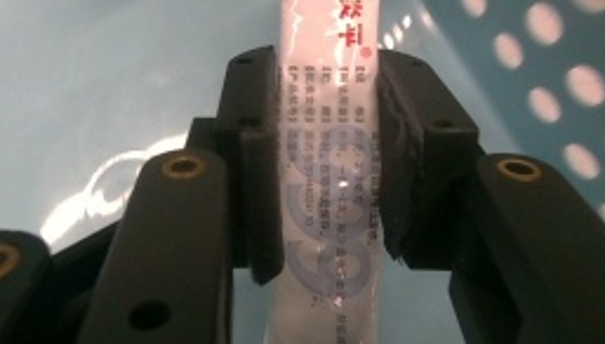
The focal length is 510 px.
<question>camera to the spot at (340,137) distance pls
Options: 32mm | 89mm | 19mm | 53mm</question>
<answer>89mm</answer>
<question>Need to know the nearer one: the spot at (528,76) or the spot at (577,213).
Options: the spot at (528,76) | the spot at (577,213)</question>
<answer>the spot at (577,213)</answer>
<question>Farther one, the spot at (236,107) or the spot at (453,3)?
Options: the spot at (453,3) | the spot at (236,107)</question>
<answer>the spot at (453,3)</answer>
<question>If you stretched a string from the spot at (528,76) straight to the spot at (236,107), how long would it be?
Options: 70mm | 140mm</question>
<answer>70mm</answer>
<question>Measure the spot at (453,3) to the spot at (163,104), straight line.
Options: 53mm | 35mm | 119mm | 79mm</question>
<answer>79mm</answer>
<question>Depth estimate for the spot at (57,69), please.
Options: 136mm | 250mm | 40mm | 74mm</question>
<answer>136mm</answer>
